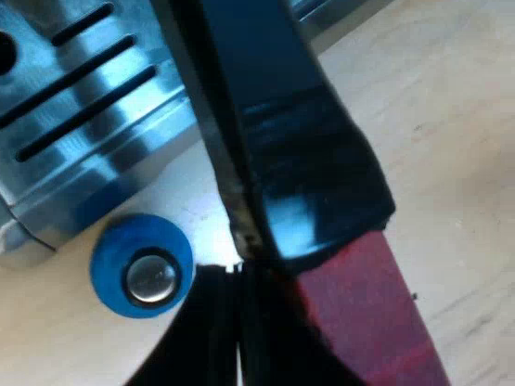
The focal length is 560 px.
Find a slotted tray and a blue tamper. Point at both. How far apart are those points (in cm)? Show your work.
Slotted tray: at (60, 62), depth: about 22.7 cm
Blue tamper: at (142, 265), depth: about 26.3 cm
Difference across the image: about 9.2 cm
Depth difference = 26.3 - 22.7 = 3.6 cm
Distance = sqrt(difference across the image^2 + depth difference^2) = sqrt(9.2^2 + 3.6^2) = 9.9 cm
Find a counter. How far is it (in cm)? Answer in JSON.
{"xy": [441, 81], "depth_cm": 33.1}
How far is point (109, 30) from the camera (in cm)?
23.3
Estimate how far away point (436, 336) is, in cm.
31.7
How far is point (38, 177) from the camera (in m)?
0.223
